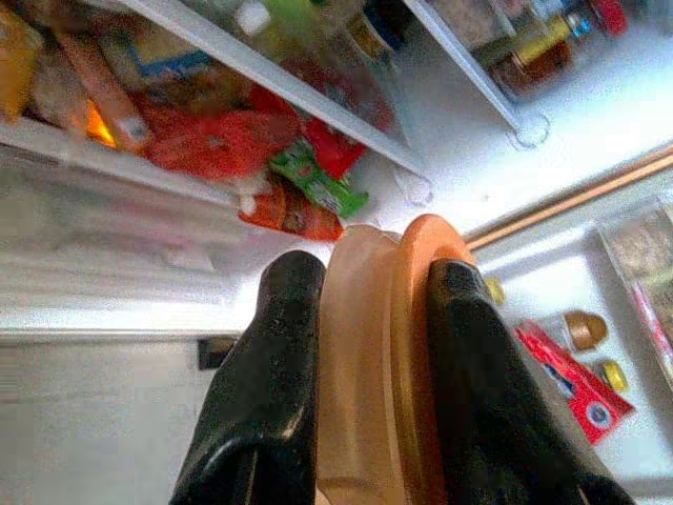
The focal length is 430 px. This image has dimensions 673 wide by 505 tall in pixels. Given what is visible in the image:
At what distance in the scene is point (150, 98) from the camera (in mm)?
523

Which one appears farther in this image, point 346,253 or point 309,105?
point 309,105

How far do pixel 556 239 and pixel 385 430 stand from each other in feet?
1.693

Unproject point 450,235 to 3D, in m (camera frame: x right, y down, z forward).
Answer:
(0.030, -0.005, 0.115)

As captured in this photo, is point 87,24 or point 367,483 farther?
point 87,24

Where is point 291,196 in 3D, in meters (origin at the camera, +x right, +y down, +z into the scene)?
(-0.078, -0.092, 0.701)

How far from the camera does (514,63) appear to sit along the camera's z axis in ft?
1.783

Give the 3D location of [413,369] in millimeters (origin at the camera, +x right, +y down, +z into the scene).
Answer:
(13, 20, 73)

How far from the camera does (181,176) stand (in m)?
0.589

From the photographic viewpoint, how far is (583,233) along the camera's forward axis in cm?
50.2

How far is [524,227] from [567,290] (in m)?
0.098

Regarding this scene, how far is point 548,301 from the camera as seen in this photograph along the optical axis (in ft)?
1.693

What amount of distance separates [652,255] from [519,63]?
0.289 metres

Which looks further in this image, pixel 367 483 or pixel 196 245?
pixel 196 245

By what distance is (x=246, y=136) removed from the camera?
1.884ft

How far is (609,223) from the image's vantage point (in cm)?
44.5

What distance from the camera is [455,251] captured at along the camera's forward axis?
11.5 centimetres

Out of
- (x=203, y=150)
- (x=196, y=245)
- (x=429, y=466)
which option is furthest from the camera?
(x=196, y=245)

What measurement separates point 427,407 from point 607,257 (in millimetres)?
477

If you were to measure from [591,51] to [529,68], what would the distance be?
0.073 meters

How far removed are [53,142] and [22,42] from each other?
0.343 ft

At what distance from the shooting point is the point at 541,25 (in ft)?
1.626

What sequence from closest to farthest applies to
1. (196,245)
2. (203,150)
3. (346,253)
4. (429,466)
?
(429,466), (346,253), (203,150), (196,245)
